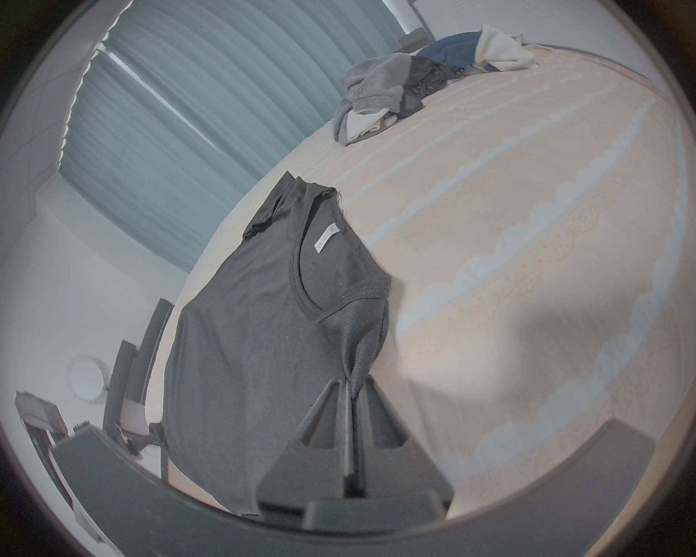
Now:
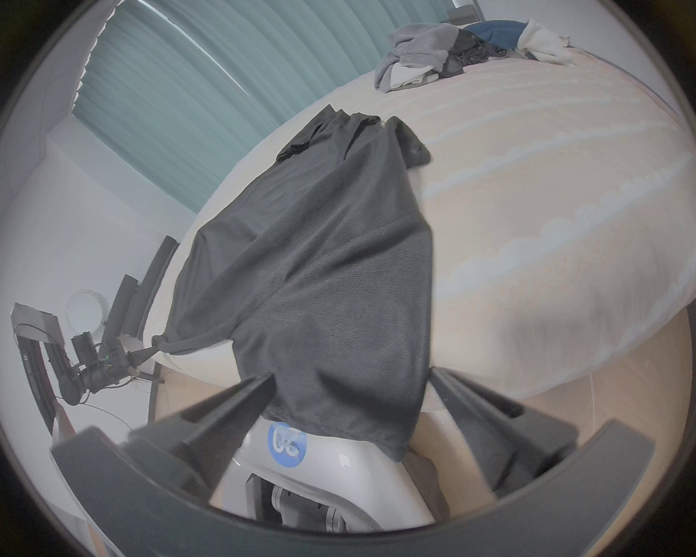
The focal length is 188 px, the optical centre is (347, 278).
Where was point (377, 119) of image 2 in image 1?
[332, 191]
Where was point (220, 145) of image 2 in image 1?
[202, 206]
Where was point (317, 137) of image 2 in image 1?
[277, 212]
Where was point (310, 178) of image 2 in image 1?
[268, 277]
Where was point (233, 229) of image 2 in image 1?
[207, 324]
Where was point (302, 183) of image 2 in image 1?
[261, 283]
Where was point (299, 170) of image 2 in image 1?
[260, 260]
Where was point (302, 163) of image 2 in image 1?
[264, 248]
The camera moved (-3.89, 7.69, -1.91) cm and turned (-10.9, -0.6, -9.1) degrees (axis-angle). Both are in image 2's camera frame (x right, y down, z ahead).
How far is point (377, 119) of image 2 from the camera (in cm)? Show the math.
Match in image 1: (332, 191)
Lens distortion: too large to triangulate
Depth by eye ≈ 22.5 cm
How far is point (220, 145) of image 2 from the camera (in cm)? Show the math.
Match in image 1: (202, 206)
Lens distortion: too large to triangulate
Depth by eye ≈ 137.4 cm
